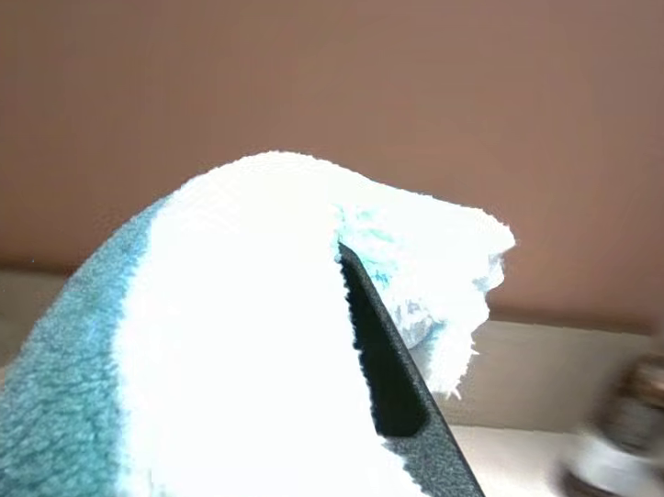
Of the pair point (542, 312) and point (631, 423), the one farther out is point (542, 312).
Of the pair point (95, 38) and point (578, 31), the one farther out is point (578, 31).
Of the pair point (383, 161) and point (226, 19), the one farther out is point (383, 161).
